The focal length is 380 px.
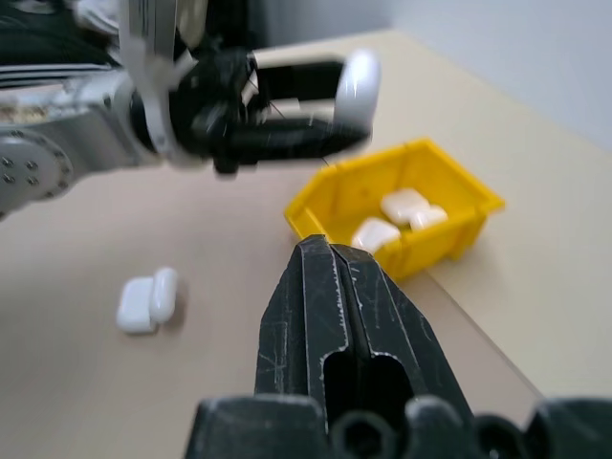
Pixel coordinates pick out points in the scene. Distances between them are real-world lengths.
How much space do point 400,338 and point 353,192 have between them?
1.028ft

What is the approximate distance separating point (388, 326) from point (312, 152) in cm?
15.7

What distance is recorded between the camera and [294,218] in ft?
1.106

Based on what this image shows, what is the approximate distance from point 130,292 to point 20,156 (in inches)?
5.23

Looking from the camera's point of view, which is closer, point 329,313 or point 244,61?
point 329,313

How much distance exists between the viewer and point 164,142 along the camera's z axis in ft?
0.730

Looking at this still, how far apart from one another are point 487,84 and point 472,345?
0.529 metres

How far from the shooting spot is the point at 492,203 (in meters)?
0.338

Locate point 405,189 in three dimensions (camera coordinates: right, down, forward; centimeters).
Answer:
(11.1, -4.3, 40.4)

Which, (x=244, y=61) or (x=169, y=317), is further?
(x=169, y=317)

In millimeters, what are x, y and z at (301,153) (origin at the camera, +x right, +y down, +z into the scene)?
(0, -42, 209)

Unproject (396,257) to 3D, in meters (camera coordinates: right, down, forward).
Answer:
(0.077, 0.023, 0.307)

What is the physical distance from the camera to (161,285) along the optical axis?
0.316 m

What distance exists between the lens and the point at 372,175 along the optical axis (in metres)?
0.368

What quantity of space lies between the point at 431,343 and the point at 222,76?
19.5 cm

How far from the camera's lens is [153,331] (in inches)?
12.28

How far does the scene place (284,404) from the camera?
4.7 cm

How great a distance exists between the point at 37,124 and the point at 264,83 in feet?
0.467

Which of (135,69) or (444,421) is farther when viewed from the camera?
(135,69)

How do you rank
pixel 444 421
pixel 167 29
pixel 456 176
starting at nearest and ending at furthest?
1. pixel 444 421
2. pixel 167 29
3. pixel 456 176

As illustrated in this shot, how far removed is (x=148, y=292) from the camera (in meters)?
0.316

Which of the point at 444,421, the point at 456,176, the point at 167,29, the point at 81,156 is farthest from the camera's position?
the point at 456,176

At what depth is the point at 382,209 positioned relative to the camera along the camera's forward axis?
0.396 meters
